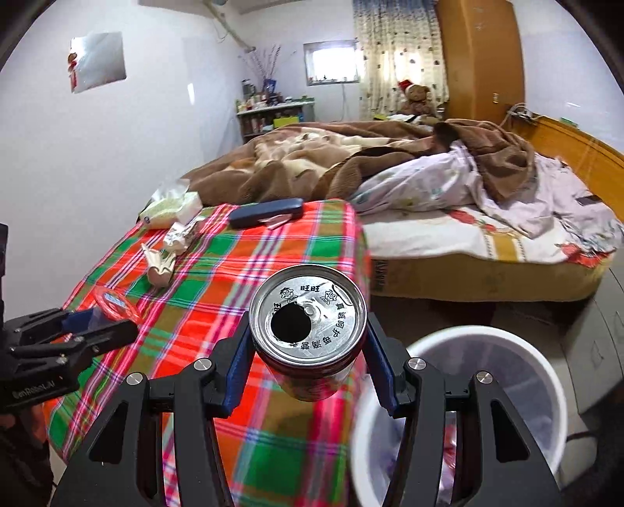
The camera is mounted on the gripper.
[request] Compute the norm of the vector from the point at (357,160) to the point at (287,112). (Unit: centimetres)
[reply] approx 200.6 centimetres
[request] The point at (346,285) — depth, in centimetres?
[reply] Depth: 10.2 centimetres.
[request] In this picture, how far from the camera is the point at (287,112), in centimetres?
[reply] Looks like 213.7 centimetres.
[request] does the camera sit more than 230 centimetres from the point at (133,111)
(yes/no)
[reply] No.
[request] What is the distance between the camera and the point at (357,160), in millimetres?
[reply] Depth: 592 millimetres.
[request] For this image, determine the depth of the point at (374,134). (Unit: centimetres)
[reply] Around 126.8 centimetres.
